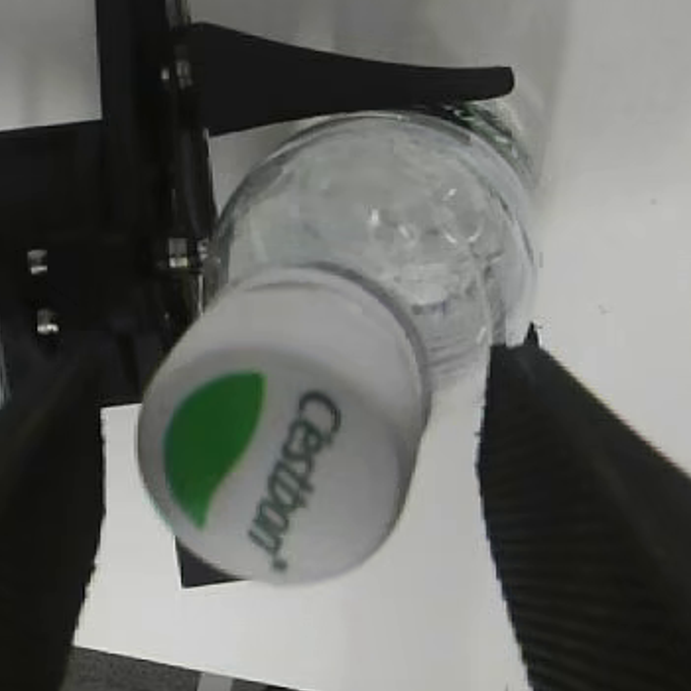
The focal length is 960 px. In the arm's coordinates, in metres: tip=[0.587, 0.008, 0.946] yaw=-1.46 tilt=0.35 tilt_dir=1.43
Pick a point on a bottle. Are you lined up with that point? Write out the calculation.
Bottle: pixel (388, 251)
Where the gripper would land: (295, 419)
Offset right in the image ≈ 0.002 m
Offset up in the image ≈ 0.006 m
Image right, in the arm's axes = (cos(yaw), sin(yaw)) = (cos(-1.46), sin(-1.46)) = (0.111, -0.994)
Image up, in the arm's axes = (-sin(yaw), cos(yaw)) = (0.994, 0.111)
Move = offset right × image right + offset up × image up = 0.002 × (0.111, -0.994) + 0.006 × (0.994, 0.111) = (0.006, -0.001) m
Target = tip + move = (0.587, 0.008) + (0.006, -0.001) = (0.593, 0.007) m
Distance to move = √(0.006² + (-0.001)²) = 0.006 m
Lined up (within 0.02 m)? 0.006 < 0.02, so yes
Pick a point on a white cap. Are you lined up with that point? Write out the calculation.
White cap: pixel (284, 414)
Where the gripper would land: (295, 419)
Offset right in the image ≈ 0.003 m
Offset up in the image ≈ 0.008 m
Image right, in the arm's axes = (cos(yaw), sin(yaw)) = (cos(-1.46), sin(-1.46)) = (0.111, -0.994)
Image up, in the arm's axes = (-sin(yaw), cos(yaw)) = (0.994, 0.111)
Move = offset right × image right + offset up × image up = 0.003 × (0.111, -0.994) + 0.008 × (0.994, 0.111) = (0.008, -0.002) m
Target = tip + move = (0.587, 0.008) + (0.008, -0.002) = (0.595, 0.006) m
Distance to move = √(0.008² + (-0.002)²) = 0.008 m
Lined up (within 0.02 m)? 0.008 < 0.02, so yes
